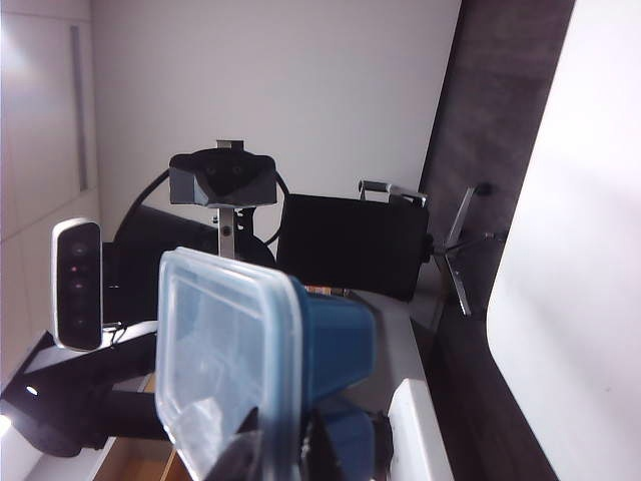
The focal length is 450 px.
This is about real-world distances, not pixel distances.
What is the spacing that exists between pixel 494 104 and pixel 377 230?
104.3 cm

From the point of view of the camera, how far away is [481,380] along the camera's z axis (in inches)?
85.69

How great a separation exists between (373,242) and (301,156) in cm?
156.9

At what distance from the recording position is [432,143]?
3476mm

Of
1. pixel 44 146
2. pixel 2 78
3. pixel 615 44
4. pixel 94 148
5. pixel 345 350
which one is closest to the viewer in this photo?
pixel 345 350

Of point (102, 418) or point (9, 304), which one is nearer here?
point (102, 418)

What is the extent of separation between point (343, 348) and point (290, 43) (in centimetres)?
339.0

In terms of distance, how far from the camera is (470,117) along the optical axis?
9.321ft

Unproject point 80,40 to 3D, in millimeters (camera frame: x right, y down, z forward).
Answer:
(-1700, -1374, 3165)

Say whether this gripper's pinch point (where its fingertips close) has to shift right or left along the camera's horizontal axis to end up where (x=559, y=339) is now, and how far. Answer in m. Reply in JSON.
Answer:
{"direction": "right", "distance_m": 0.194}

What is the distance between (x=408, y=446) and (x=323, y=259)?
1.651 meters

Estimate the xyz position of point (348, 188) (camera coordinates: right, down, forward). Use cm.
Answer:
(17.1, -39.3, 355.6)

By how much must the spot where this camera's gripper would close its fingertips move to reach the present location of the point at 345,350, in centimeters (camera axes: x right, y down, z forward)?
(1.4, -0.7, 2.8)

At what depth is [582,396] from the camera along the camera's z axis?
12.81 inches

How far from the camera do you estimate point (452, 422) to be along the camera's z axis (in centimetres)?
247.2

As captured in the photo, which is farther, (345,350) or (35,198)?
(35,198)

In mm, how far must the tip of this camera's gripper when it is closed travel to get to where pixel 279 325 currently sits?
20

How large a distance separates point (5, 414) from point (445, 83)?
339.4 cm

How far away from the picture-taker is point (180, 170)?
0.269 metres

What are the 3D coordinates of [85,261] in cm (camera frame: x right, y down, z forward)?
(-13.9, 1.3, 26.5)

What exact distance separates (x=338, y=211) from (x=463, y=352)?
3.560ft

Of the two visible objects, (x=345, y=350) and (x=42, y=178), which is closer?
(x=345, y=350)

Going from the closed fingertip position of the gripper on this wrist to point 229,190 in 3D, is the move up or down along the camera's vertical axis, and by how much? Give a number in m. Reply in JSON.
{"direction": "up", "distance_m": 0.066}

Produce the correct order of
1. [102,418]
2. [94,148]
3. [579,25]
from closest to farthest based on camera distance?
[579,25] < [102,418] < [94,148]

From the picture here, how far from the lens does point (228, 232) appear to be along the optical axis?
28.8cm

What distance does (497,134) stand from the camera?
238.1cm

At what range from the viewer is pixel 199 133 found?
11.140 feet
